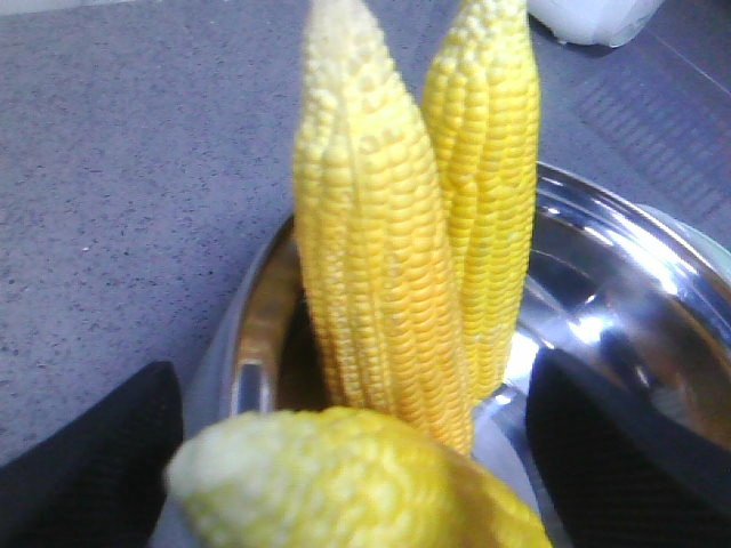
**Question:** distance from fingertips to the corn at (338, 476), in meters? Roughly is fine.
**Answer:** 0.03 meters

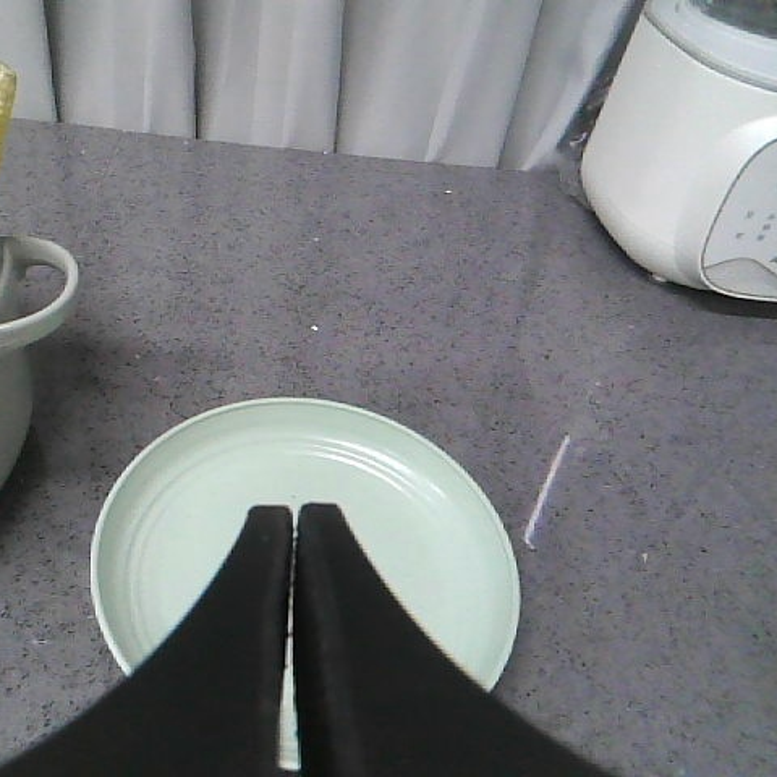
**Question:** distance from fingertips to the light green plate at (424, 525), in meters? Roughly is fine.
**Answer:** 0.30 meters

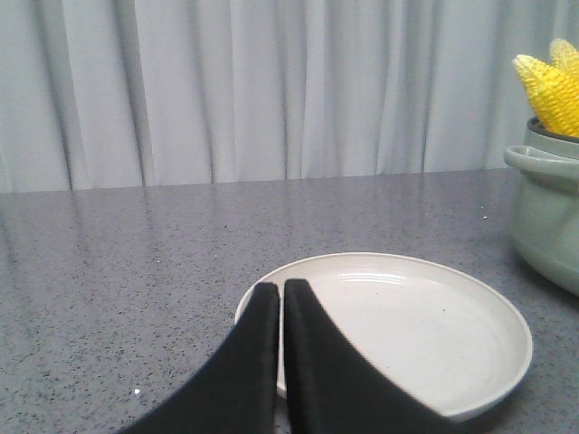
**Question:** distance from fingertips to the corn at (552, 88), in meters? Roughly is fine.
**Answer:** 0.35 meters

